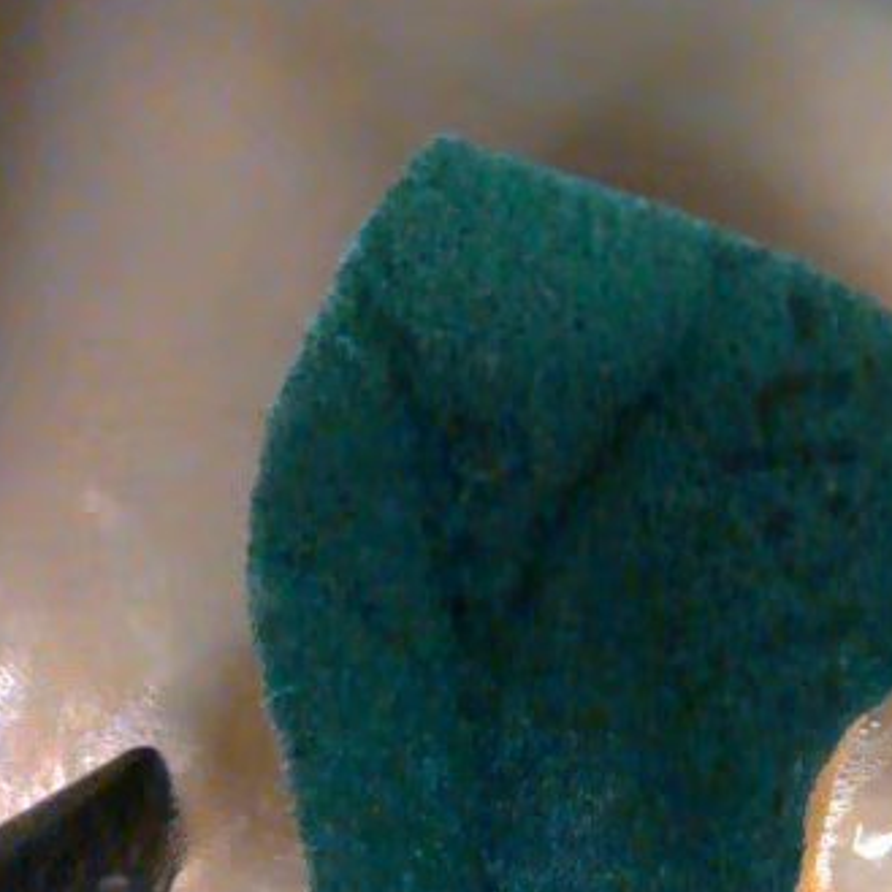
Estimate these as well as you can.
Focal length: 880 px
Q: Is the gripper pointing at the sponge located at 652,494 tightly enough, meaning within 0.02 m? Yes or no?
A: No
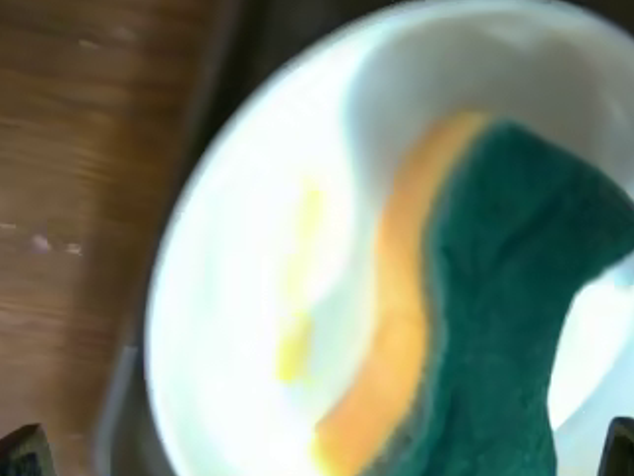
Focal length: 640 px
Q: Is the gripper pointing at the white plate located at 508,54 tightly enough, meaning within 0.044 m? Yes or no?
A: No
